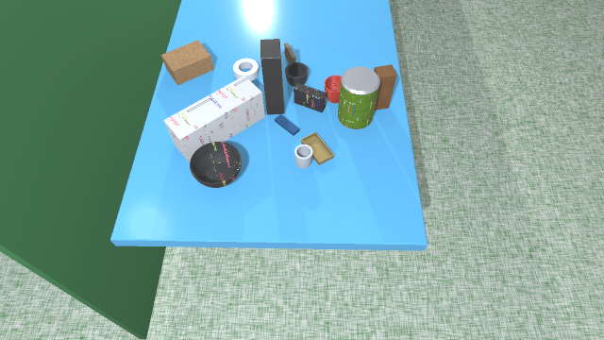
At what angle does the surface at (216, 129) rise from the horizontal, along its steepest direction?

90 degrees

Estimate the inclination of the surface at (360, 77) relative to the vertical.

90 degrees

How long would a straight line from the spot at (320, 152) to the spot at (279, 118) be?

117 mm

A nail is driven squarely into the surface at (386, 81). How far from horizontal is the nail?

1 degree

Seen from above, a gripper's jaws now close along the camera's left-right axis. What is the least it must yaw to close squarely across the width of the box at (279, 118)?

45 degrees

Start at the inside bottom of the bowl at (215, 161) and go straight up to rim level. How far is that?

41 mm

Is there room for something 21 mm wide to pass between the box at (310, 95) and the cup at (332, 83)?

no

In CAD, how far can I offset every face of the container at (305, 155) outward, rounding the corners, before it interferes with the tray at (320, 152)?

6 mm

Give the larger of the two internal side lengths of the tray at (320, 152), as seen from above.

64 mm

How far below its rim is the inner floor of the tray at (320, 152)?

8 mm

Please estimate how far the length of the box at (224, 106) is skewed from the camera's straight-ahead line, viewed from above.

51 degrees

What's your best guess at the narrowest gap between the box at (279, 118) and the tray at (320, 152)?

21 mm

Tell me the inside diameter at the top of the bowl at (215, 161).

91 mm

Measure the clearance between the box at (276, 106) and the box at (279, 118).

7 mm

